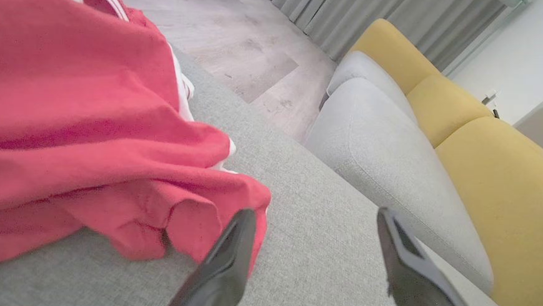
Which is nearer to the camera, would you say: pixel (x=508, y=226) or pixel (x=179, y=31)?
pixel (x=508, y=226)
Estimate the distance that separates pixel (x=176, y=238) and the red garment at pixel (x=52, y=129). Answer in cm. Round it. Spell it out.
seven centimetres
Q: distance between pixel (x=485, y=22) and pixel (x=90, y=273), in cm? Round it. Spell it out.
four hundred four centimetres
